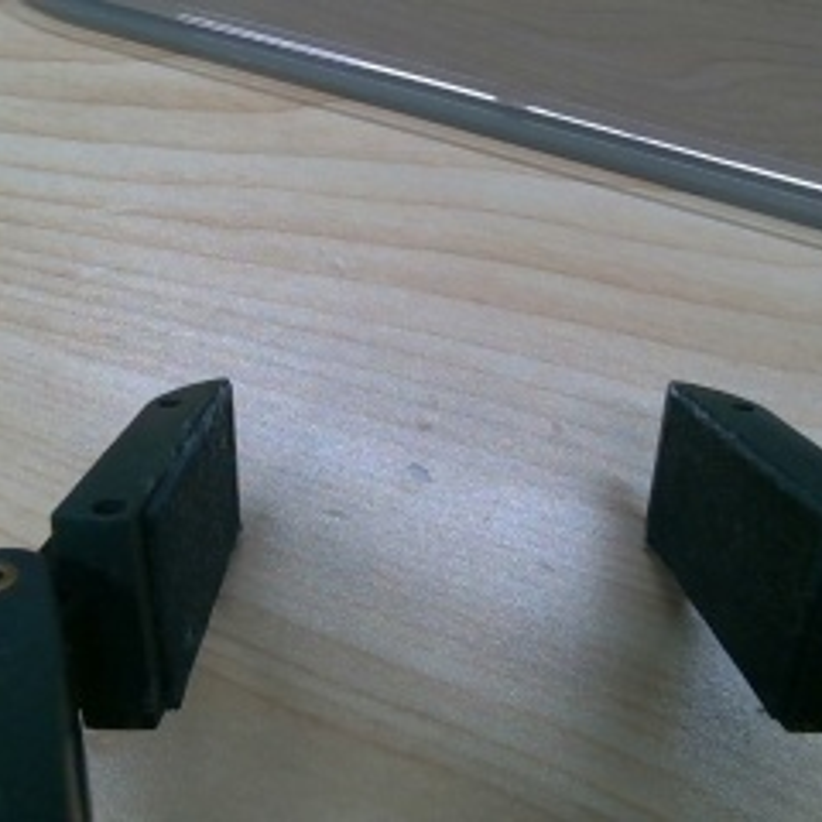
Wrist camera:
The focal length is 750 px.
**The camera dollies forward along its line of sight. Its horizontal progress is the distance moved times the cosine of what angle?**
61 deg

